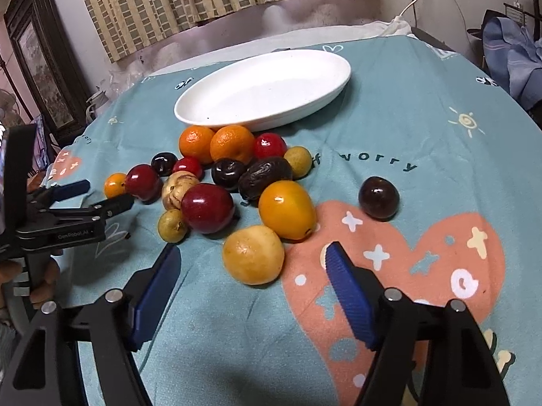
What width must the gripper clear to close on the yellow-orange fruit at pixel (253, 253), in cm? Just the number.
3.9
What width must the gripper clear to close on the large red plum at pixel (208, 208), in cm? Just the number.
4.1
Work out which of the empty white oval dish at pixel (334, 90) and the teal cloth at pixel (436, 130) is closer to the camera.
teal cloth
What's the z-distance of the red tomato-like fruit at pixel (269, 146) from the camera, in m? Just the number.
0.219
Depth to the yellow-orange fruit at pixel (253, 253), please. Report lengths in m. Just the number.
0.139
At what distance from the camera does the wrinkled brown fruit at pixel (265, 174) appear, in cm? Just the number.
17.8
